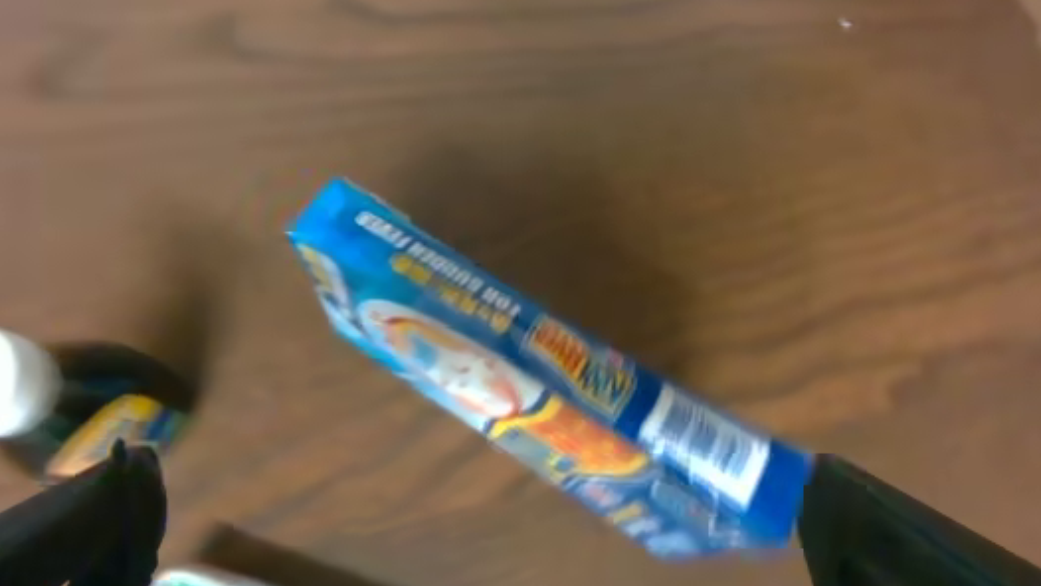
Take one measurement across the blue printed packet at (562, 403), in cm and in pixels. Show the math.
Actual size ≈ 16.5 cm
Edge pixels: (295, 245), (787, 537)
Size in pixels = √((787 − 295)² + (537 − 245)²) = 572 px
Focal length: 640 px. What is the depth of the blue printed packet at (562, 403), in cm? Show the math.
Distance = focal length × actual size ÷ size in pixels = 640 × 16.5 ÷ 572 = 18.5 cm
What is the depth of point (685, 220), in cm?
31.5
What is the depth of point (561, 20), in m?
0.36
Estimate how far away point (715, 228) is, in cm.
31.4
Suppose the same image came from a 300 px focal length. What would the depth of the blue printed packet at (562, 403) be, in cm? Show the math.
Distance = focal length × actual size ÷ size in pixels = 300 × 16.5 ÷ 572 = 8.7 cm
